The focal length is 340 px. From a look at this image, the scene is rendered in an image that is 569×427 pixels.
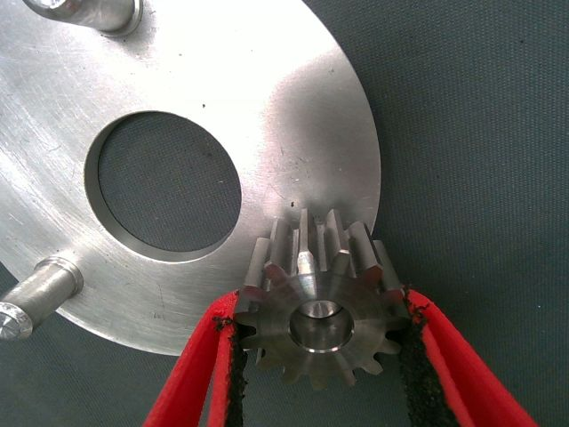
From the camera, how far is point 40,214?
0.115m

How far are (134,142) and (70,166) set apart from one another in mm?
22

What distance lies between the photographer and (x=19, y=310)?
9.9 cm

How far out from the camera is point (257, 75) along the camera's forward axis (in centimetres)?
9.7

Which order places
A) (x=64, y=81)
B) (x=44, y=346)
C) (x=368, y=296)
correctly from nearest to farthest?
1. (x=368, y=296)
2. (x=64, y=81)
3. (x=44, y=346)

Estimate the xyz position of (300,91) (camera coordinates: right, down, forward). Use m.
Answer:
(0.004, -0.037, 0.098)

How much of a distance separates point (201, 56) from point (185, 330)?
0.315 ft

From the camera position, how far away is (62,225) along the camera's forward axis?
4.59 inches

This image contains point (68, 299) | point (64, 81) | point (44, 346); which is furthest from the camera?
point (44, 346)

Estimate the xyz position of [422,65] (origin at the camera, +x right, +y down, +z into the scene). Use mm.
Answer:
(40, -45, 100)

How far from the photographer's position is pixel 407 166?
111 millimetres

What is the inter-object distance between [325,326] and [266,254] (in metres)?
0.024

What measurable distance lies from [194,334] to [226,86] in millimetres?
67

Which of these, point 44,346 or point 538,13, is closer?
point 538,13

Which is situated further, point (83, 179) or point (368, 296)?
point (83, 179)

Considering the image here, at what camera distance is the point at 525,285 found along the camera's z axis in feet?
0.419

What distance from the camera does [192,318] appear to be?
0.422ft

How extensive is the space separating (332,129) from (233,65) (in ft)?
0.110

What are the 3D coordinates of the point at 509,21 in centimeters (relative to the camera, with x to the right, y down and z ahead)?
(6.3, -5.6, 9.5)

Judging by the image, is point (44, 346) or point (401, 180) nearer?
point (401, 180)

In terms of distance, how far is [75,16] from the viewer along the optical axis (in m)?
0.077

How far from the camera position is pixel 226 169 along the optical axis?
11.3 centimetres

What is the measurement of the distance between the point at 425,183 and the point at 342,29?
54 mm
